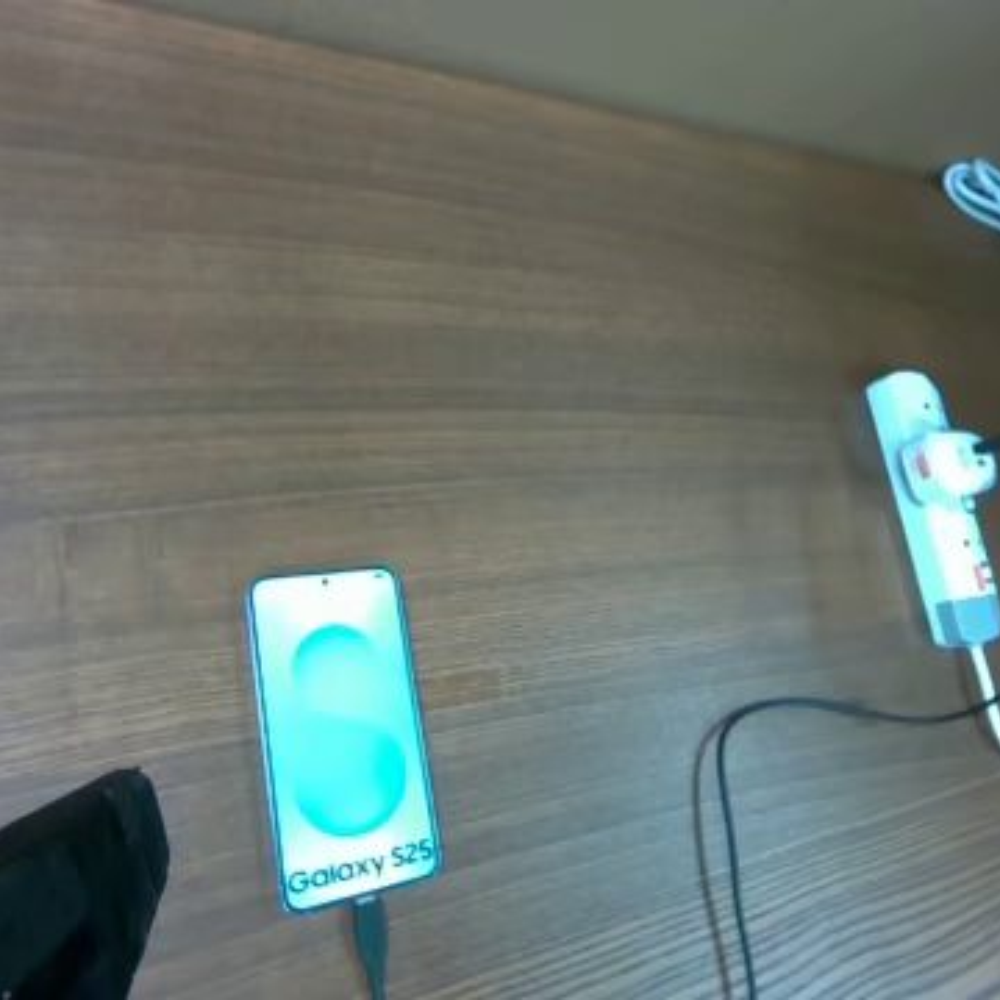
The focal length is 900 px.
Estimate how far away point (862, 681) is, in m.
0.59
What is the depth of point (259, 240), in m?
0.47
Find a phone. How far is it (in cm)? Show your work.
Pixel: (343, 737)
Edges: (315, 572), (364, 894)
Size in pixels = √((364 − 315)² + (894 − 572)²) = 326 px
Real size ≈ 14.4 cm
Distance from the camera = focal length × real size ÷ size in pixels = 900 × 14.4 ÷ 326 = 39.8 cm
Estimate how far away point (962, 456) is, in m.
0.62
